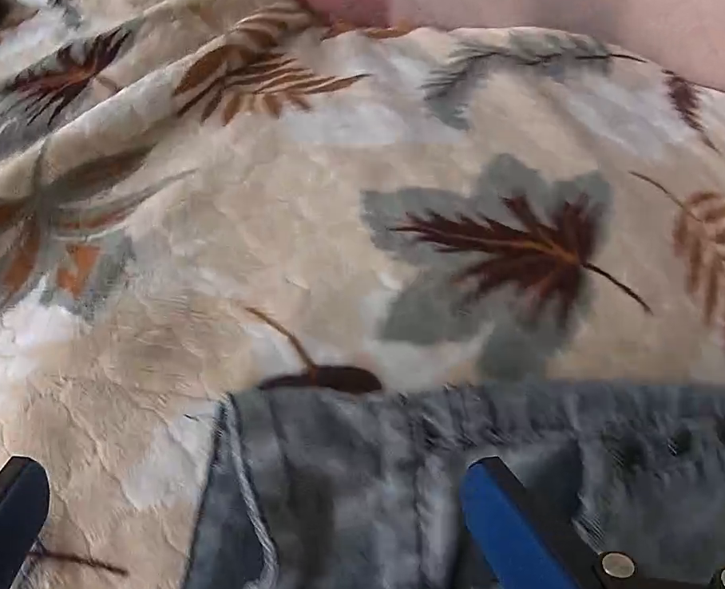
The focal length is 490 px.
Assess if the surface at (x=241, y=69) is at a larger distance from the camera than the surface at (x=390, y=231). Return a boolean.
True
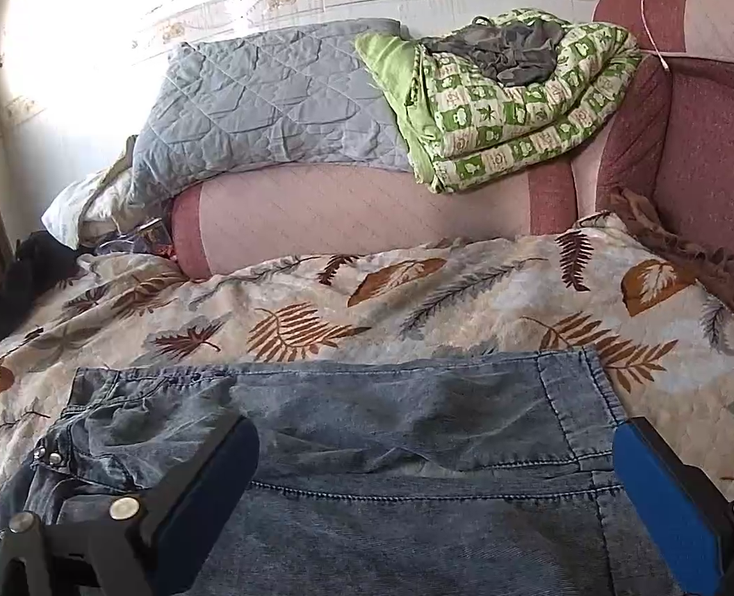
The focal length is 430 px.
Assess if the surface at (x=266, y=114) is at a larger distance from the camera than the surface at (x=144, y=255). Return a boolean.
False
